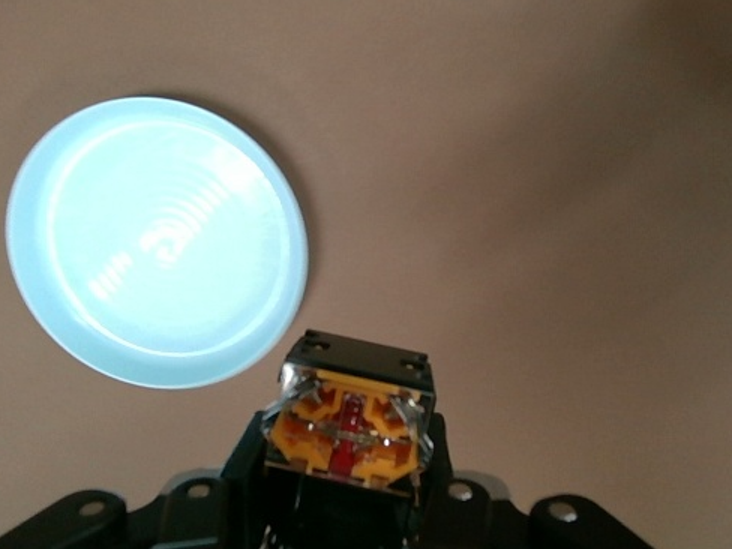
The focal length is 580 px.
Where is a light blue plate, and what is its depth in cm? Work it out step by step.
Location: (158, 234)
Opposite edges: (8, 243), (306, 243)
Apparent span = 306 − 8 = 298 px
Actual span ≈ 18.5 cm
Distance from the camera = focal length × actual span ÷ apparent span = 580 × 18.5 ÷ 298 = 36.0 cm
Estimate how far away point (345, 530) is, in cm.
11.9
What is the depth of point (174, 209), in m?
0.362
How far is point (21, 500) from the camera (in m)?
0.421
